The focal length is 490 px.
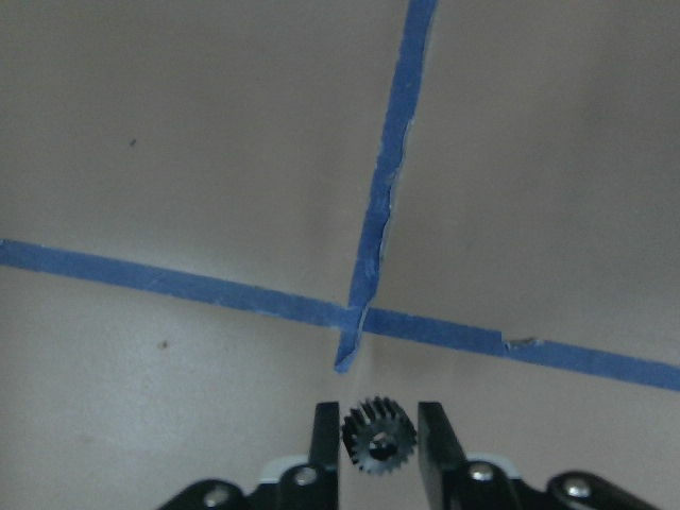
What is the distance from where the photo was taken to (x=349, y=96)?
175mm

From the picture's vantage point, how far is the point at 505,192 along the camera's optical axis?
0.588 feet

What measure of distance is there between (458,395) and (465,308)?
0.114ft

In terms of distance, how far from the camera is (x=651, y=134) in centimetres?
17.6

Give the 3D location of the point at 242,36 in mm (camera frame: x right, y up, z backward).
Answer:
(-35, 76, -172)

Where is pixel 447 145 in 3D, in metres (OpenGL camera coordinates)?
(0.038, 0.039, -0.177)

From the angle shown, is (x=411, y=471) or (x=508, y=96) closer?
(x=508, y=96)

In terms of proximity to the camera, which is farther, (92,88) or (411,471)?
(411,471)

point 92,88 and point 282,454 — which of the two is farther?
point 282,454

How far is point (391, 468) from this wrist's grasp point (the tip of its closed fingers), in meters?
0.013

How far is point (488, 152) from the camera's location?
17.7 centimetres

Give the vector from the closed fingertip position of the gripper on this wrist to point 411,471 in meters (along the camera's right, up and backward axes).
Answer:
(0.016, -0.028, -0.036)

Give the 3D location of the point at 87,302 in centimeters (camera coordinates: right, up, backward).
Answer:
(-9.6, -1.8, -18.7)

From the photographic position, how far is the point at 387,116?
0.576ft

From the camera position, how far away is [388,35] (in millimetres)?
171

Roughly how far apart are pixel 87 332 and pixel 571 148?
192mm

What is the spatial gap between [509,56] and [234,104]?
0.098 metres

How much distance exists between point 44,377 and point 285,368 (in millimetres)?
94

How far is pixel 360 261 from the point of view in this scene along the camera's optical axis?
18.4 cm

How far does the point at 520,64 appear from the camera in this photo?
0.566 ft

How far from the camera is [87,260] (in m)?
0.185

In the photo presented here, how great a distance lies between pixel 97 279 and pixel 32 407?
0.060 metres

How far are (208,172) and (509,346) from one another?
0.426 feet

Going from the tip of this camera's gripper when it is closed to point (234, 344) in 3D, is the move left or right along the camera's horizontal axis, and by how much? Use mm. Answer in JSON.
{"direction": "left", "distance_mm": 53}

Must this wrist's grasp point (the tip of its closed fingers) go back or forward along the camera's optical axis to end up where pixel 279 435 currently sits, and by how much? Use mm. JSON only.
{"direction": "forward", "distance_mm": 34}
